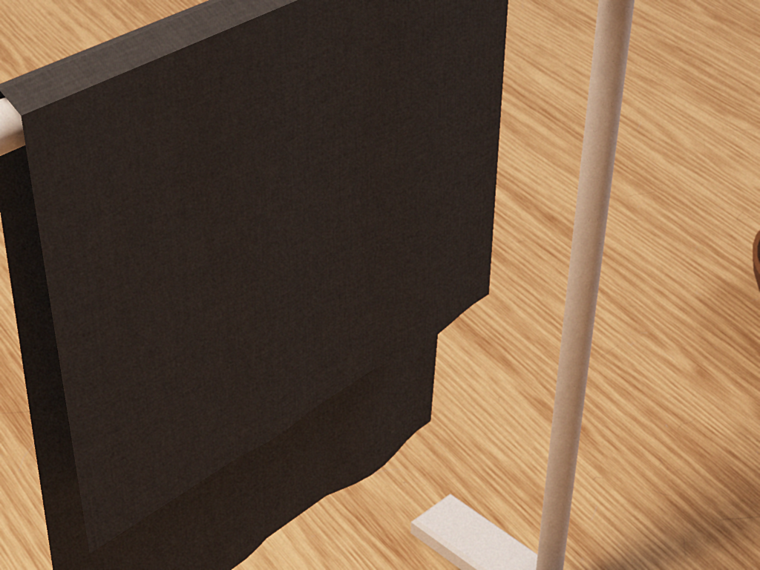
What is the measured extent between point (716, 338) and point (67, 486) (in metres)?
0.56

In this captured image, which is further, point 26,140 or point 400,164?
point 400,164

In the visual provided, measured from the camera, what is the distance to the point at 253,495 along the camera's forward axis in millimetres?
585

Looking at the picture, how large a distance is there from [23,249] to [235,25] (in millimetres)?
87

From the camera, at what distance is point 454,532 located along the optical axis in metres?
0.81

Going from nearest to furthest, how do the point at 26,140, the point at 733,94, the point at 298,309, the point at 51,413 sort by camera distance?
the point at 26,140, the point at 51,413, the point at 298,309, the point at 733,94

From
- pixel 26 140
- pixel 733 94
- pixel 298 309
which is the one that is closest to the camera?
pixel 26 140

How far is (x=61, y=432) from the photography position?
1.611 ft

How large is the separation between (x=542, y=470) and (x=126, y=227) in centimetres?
47.0

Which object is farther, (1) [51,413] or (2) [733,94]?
(2) [733,94]

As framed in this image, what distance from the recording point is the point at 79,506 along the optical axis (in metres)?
0.51

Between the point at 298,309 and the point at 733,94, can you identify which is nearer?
the point at 298,309

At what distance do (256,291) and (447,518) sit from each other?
1.167ft

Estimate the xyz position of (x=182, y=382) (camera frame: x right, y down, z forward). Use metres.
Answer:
(-0.061, 0.030, 0.489)

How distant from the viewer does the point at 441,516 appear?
823 mm

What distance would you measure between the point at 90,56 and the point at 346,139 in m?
0.10

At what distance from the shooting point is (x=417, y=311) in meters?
0.56

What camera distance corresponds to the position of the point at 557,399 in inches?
27.81

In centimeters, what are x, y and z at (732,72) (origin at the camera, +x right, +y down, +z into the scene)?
(27.6, -16.7, 123.5)

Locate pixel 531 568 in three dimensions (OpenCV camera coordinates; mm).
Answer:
(76, 143, 794)

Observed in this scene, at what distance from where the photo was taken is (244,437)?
0.52m

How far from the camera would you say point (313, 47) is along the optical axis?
1.534 feet

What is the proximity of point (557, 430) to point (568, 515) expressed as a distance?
5.6 cm
